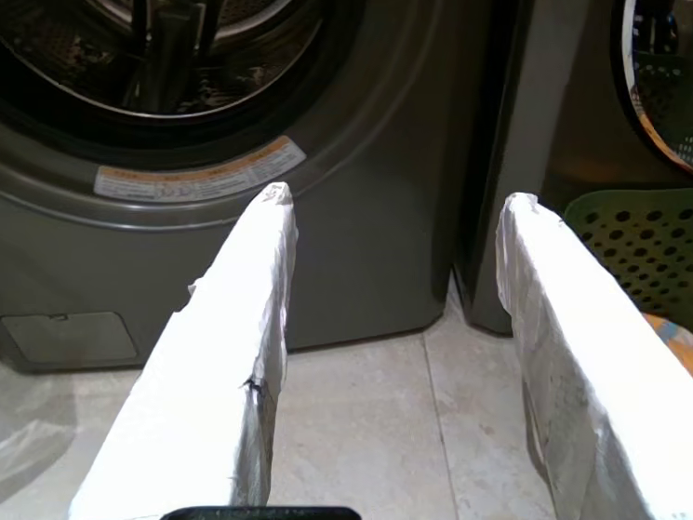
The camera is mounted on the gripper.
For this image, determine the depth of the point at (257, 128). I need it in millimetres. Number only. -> 615
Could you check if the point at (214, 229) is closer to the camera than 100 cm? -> yes
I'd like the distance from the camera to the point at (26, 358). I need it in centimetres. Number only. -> 85.2
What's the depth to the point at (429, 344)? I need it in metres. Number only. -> 0.892
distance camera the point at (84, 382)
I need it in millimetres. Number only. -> 861
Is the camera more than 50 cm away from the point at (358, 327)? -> yes
